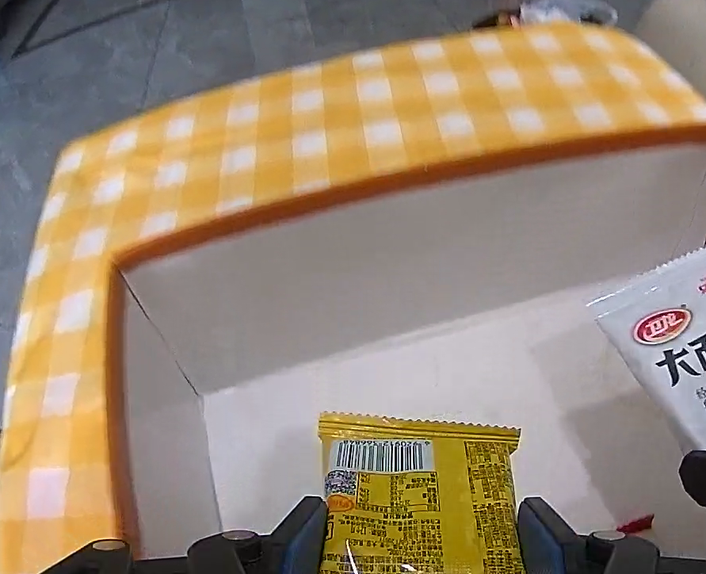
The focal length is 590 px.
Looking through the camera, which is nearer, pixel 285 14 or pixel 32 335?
pixel 32 335

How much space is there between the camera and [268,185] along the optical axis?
0.415 metres

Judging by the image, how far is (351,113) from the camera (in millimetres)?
457

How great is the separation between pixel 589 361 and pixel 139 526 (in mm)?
232

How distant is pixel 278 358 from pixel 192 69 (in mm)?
1350

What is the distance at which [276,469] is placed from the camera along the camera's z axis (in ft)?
0.904

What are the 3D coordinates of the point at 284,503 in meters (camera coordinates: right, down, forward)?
(-0.034, 0.100, 0.264)

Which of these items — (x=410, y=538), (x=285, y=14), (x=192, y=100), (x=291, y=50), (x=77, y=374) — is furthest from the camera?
(x=285, y=14)

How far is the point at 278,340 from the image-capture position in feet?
0.945

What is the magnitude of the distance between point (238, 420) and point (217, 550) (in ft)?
0.669

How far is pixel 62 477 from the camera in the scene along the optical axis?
0.944 feet

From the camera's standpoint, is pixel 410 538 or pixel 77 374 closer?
pixel 410 538

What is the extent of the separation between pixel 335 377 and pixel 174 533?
0.129 m

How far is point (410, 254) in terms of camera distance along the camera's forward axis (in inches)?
10.43

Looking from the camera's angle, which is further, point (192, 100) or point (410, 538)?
point (192, 100)

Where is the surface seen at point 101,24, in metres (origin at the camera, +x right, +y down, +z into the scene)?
(-0.900, -0.941, 1.817)

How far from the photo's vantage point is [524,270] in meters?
0.294

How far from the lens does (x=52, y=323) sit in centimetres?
36.1

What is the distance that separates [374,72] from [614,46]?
0.777 feet

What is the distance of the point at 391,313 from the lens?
0.294 meters

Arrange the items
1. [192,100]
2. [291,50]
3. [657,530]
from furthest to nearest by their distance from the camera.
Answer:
[291,50]
[192,100]
[657,530]

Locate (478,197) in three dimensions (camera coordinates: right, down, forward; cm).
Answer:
(5.3, -3.9, 24.8)

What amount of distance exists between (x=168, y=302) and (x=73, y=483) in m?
0.127
